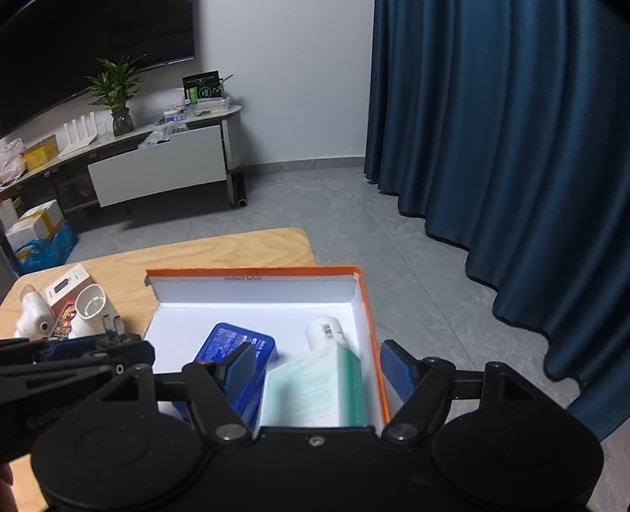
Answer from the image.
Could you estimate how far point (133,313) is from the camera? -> 29.3 cm
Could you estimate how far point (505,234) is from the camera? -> 74.8 cm
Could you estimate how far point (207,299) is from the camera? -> 30.0 cm
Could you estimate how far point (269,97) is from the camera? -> 129.6 cm
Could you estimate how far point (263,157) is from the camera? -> 152.3 cm
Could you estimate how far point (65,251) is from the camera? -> 101.2 cm
